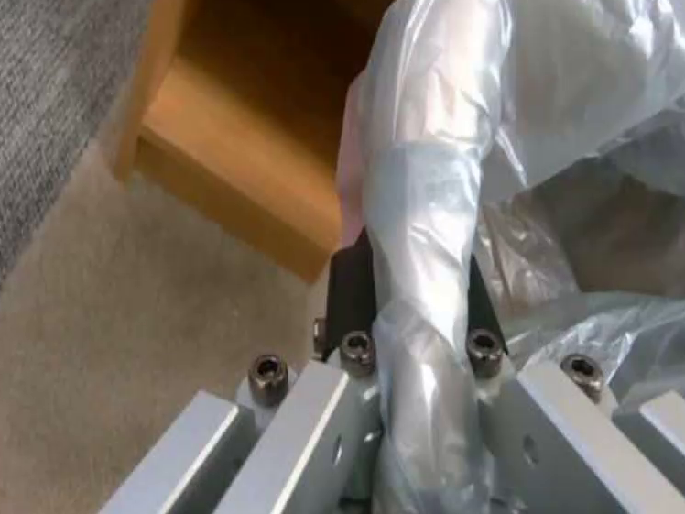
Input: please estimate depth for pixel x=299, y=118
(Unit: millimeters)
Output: It's roughly 474 mm from the lens.
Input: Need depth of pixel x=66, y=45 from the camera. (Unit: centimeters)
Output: Looks like 43.7 cm.
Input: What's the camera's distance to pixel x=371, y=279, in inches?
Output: Roughly 4.6 in from the viewpoint.
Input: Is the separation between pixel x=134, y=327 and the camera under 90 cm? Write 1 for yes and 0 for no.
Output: 1
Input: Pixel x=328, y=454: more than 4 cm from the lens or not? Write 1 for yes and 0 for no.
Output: 1
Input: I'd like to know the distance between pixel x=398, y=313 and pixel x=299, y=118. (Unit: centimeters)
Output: They're about 40.0 cm apart.
